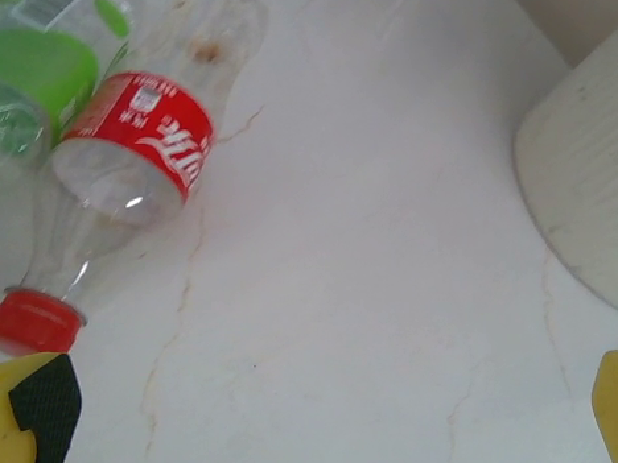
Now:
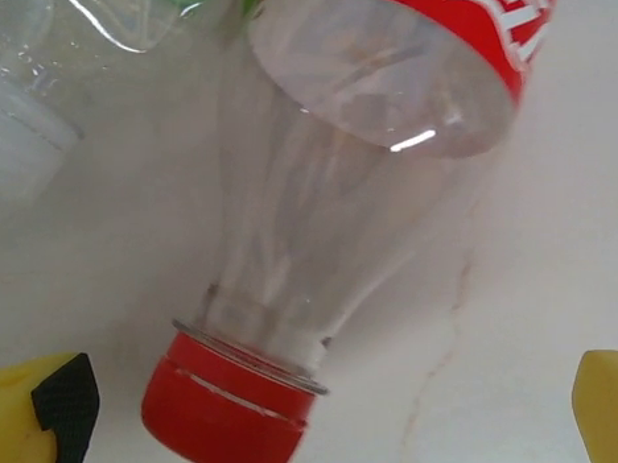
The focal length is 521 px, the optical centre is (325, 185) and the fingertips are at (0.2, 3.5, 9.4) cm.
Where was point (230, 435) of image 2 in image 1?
[36, 328]
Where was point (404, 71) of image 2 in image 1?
[123, 174]
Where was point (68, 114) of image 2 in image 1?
out of view
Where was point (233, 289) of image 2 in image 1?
[39, 272]
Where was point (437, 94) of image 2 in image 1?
[138, 183]
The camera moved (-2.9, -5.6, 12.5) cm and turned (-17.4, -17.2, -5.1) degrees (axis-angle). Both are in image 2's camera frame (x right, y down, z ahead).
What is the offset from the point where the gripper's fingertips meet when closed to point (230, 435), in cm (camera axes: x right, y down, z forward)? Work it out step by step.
In image 1: (36, 328)
Lens distortion: small
Without the rotation = (36, 328) rotated by (17.4, 17.2, 5.1) degrees = (218, 143)
Disparity in y = 143 − 435 = -292 px
Pixels from centre = 143 − 185 = -42 px
Depth = (focal length × move down − pixels from centre × move ahead) / disparity = (521 × (-5.6) − (-42) × 12.5) / (-292) = (-2917.6 − (-525)) / (-292) = -2392.6 / (-292) = 8.2 cm
Right of the camera = (x − centre x) × depth / focal length = (230 − 325) × 8.2 / 521 = -1.5 cm
Down from the camera = (y − centre y) × depth / focal length = (435 − 185) × 8.2 / 521 = 3.9 cm
From the fingertips = (right, down, depth) − fingertips = (-1.5, 3.9, 8.2) − (0.2, 3.5, 9.4) = (-1.7, 0.4, -1.2) cm
Would the fingertips close on that exact spot? yes
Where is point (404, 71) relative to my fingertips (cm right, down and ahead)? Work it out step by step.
In image 1: (123, 174)
Lens distortion: small
Without the rotation = (123, 174) rotated by (17.4, 17.2, 5.1) degrees = (292, 4)
Disparity in x = 292 − 404 = -112 px
Pixels from centre = 292 − 325 = -33 px
Depth = (focal length × move right − pixels from centre × move ahead) / disparity = (521 × (-2.9) − (-33) × 12.5) / (-112) = (-1510.9 − (-412.5)) / (-112) = -1098.4 / (-112) = 9.8 cm
Right of the camera = (x − centre x) × depth / focal length = (404 − 325) × 9.8 / 521 = 1.5 cm
Down from the camera = (y − centre y) × depth / focal length = (71 − 185) × 9.8 / 521 = -2.1 cm
From the fingertips = (right, down, depth) − fingertips = (1.5, -2.1, 9.8) − (0.2, 3.5, 9.4) = (1.3, -5.6, 0.4) cm
Would the fingertips close on that exact spot? no
